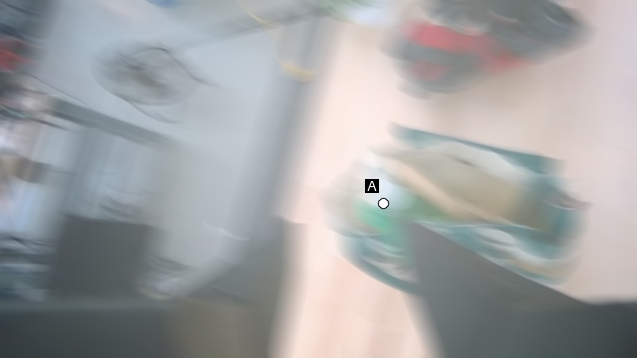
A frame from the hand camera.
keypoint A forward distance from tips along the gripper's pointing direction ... 0.163 m
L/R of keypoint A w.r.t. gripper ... right
